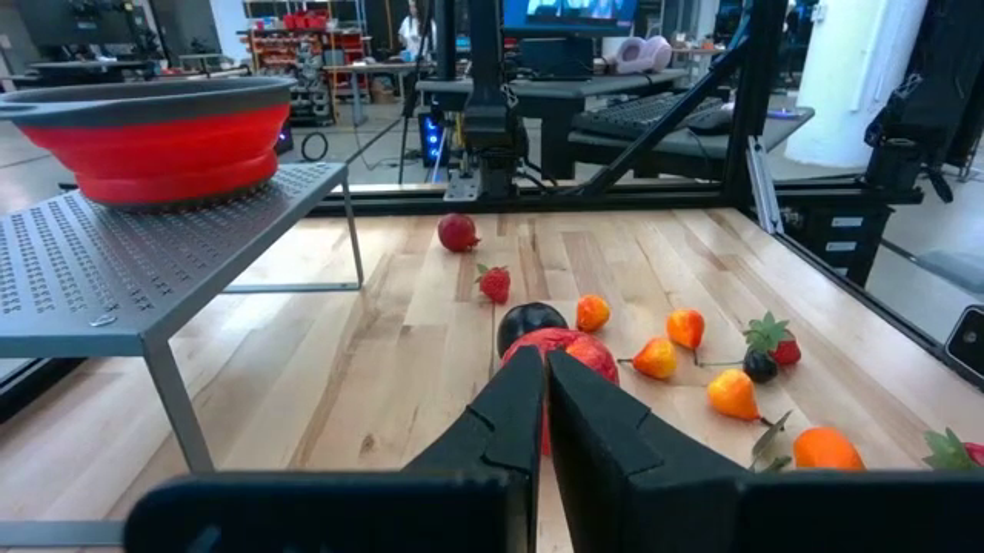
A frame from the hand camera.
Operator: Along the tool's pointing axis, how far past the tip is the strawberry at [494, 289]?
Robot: 41.1 centimetres
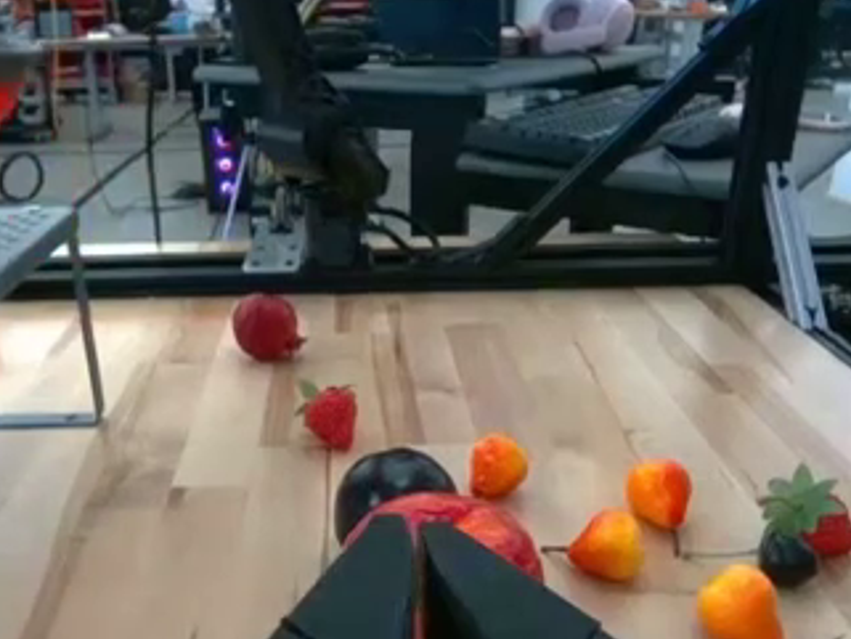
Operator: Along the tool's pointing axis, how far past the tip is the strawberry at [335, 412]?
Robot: 41.1 centimetres
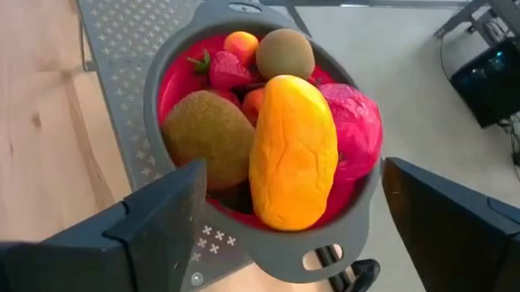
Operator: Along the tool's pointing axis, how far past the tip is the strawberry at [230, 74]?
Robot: 16.5 centimetres
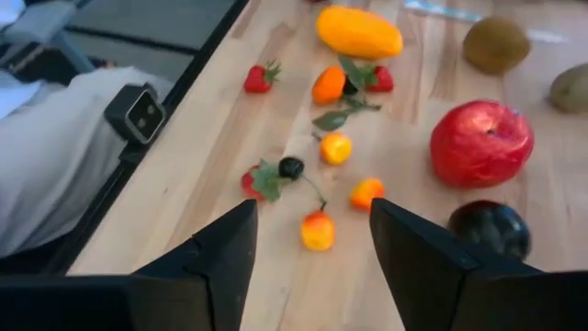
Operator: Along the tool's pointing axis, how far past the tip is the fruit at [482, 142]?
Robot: 13.4 centimetres
